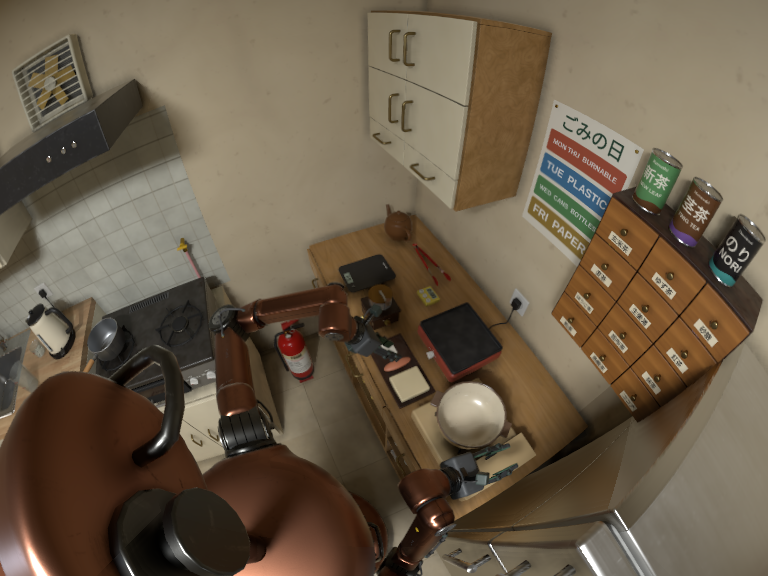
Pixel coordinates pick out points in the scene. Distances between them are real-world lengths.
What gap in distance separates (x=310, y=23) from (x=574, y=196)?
105.9cm

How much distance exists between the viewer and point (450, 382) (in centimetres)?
111.8

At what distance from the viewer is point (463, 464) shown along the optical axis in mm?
627

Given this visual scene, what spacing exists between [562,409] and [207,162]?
1.634 m

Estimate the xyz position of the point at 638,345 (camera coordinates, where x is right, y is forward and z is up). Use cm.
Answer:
(56.5, 57.3, -12.8)

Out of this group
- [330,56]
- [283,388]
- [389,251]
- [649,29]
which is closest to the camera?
[649,29]

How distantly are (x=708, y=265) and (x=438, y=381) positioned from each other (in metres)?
0.909

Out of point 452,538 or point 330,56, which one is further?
point 330,56

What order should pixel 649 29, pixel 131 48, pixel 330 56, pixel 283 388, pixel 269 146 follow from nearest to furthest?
pixel 649 29
pixel 131 48
pixel 330 56
pixel 269 146
pixel 283 388

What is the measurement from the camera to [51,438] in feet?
0.251

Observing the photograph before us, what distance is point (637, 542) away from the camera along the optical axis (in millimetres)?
225

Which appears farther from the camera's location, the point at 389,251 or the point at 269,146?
the point at 389,251

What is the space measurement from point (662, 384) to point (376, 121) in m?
1.284

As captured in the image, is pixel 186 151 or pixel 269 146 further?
pixel 269 146

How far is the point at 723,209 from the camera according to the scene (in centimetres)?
40.7

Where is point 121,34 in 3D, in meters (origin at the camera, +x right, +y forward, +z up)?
(-0.858, 0.598, 0.828)

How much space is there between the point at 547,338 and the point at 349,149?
1124mm

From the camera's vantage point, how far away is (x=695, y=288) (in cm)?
41.3

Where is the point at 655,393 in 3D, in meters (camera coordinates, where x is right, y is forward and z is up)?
(0.614, 0.541, -0.238)

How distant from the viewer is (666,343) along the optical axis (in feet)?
1.638

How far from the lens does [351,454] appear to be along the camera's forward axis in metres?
1.628

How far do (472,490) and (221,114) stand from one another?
1.387 m

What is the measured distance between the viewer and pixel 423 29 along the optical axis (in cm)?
70.6
